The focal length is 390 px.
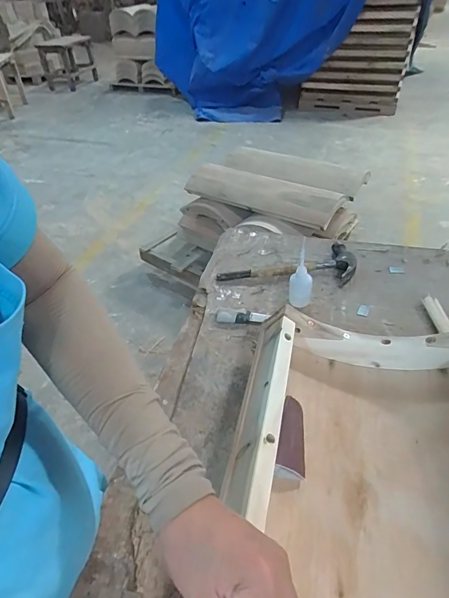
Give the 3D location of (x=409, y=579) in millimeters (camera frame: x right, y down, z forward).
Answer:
(159, 241, 331)

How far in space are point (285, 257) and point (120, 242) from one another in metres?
1.793

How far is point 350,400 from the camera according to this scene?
1.532 feet

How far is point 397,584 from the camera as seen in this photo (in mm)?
330

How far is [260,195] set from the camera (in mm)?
1688

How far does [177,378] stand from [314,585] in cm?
27.5

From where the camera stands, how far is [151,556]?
0.363 m

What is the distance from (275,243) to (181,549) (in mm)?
558

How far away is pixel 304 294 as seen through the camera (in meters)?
0.598

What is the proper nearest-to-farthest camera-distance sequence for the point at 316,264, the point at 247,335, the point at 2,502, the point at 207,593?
1. the point at 207,593
2. the point at 2,502
3. the point at 247,335
4. the point at 316,264

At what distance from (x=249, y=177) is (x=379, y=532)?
61.06 inches

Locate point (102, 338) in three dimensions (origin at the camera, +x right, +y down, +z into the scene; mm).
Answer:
(-101, 33, 320)

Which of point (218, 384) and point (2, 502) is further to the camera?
point (218, 384)

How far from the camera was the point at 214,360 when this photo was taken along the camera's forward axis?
1.767ft

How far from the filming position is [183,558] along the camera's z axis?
9.56 inches

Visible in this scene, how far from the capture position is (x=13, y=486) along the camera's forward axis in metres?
0.268

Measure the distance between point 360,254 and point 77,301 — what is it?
0.535 meters

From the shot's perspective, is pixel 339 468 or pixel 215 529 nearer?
pixel 215 529

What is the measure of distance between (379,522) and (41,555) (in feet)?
0.968

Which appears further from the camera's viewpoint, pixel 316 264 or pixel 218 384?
pixel 316 264

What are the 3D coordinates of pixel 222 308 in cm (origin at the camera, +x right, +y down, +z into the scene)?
(-0.4, 1.5, 59.8)

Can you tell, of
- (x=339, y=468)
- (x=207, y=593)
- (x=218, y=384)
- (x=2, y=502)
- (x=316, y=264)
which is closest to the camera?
(x=207, y=593)

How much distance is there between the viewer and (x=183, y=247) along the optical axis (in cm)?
207.3
